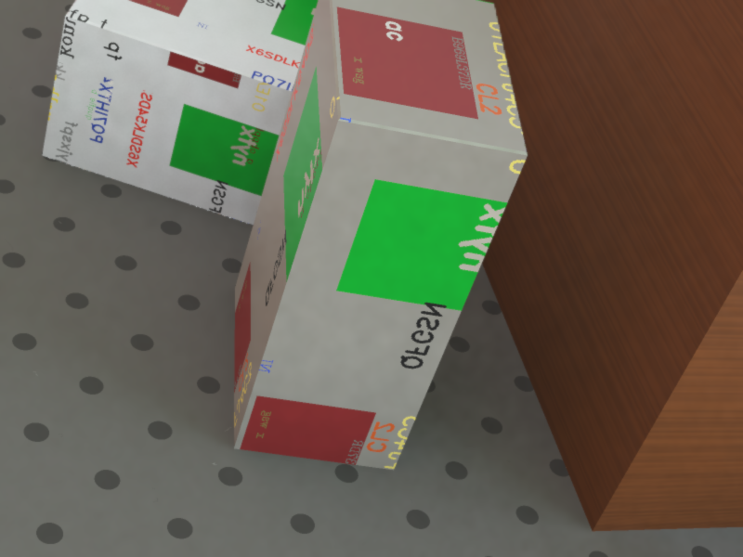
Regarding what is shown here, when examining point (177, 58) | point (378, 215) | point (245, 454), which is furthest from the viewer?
point (177, 58)

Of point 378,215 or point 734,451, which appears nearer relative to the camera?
point 378,215

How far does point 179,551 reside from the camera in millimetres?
569

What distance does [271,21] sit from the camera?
2.300 feet

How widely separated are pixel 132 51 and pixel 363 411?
192 mm

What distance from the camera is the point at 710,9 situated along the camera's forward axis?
563 millimetres

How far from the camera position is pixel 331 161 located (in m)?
0.517

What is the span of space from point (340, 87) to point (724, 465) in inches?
9.08

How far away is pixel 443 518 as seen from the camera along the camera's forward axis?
0.615 meters

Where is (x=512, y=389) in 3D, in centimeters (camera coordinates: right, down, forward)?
(6.2, 4.9, 68.2)

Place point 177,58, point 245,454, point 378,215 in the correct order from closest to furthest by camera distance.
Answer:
point 378,215
point 245,454
point 177,58

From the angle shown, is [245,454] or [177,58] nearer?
[245,454]

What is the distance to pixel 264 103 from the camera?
0.673m

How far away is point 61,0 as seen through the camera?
0.809 meters

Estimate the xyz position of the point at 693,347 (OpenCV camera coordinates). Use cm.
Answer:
(11.8, 2.5, 56.6)

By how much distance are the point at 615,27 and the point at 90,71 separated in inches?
8.99

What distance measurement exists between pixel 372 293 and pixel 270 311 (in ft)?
0.140

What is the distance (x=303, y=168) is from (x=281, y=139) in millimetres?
63

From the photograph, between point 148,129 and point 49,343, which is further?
point 148,129

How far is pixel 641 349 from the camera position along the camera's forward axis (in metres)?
0.600

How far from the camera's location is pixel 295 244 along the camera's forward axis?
54.7 centimetres

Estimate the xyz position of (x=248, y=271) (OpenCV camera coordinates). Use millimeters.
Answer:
(-52, -3, 649)

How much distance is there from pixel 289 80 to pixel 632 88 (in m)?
0.151
